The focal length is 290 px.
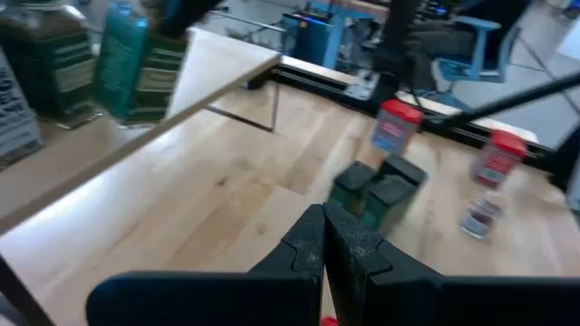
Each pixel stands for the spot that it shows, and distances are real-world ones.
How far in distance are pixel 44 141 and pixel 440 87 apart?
295.6 centimetres

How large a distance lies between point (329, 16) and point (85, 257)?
8.140 feet

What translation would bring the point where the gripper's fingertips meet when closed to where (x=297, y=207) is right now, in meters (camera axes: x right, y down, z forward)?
(-0.002, 0.040, 0.303)

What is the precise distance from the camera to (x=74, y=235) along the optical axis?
329mm

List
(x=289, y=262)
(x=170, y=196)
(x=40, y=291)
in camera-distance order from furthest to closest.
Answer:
(x=170, y=196)
(x=40, y=291)
(x=289, y=262)

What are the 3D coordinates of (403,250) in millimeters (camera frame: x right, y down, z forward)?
(146, 110, 381)

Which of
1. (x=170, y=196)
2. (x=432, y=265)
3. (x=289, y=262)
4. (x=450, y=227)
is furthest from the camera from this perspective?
(x=450, y=227)

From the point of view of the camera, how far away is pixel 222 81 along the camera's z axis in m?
0.351

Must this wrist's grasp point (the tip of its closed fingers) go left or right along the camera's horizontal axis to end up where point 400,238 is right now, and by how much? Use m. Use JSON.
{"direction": "right", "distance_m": 0.136}

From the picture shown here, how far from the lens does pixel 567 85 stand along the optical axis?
0.501 m

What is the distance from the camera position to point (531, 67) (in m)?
3.355

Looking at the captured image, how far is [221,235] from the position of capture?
0.358m

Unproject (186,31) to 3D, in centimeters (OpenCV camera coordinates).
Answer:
(-7.8, -9.9, 21.4)

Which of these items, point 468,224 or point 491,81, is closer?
point 468,224

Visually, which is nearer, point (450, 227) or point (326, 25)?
point (450, 227)

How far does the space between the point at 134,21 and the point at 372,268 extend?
8.41 inches

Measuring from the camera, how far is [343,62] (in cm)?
248.7

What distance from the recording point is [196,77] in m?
0.351

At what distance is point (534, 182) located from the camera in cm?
54.8

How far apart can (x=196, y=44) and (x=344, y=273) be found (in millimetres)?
443

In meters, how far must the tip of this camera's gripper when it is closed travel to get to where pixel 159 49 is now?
0.174

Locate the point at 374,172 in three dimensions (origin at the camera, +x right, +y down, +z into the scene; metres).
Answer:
(0.102, 0.008, 0.360)

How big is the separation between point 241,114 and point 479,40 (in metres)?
2.226

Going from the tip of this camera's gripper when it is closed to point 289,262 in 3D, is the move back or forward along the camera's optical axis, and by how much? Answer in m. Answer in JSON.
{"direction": "back", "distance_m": 0.047}

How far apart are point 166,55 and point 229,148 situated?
0.284m

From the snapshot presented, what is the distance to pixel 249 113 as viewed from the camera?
1.945ft

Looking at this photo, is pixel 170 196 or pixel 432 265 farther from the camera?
pixel 170 196
